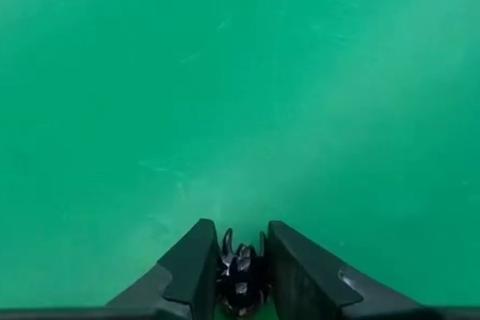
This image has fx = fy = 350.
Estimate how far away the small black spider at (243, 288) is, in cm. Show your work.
Physical span ~ 2.2 cm
Endpoints: (243, 244), (243, 319)
Span in pixels = 319 - 244 = 75 px
Distance from the camera = focal length * physical span / span in pixels = 350 * 2.2 / 75 = 10.3 cm
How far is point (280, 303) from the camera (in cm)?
9.5
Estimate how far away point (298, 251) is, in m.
0.083
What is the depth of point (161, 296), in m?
0.063
